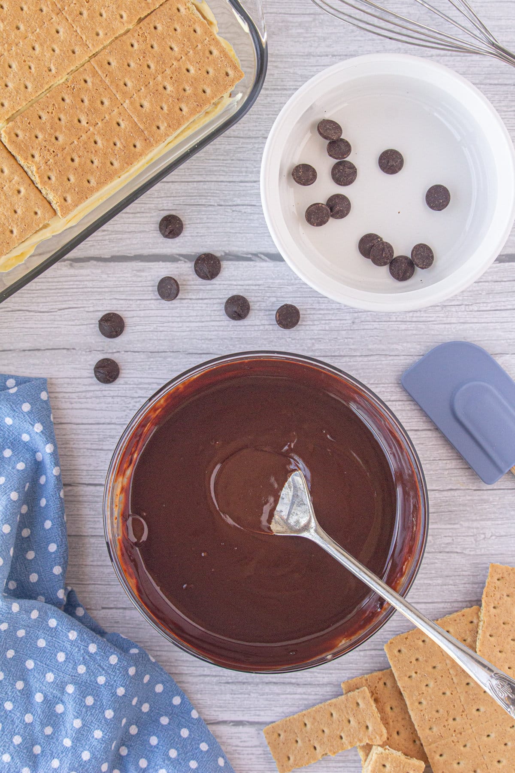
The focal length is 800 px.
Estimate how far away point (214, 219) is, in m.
0.423
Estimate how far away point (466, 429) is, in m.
0.425
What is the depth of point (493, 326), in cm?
43.0
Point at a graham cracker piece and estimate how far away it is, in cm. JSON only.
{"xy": [389, 713], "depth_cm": 43.4}
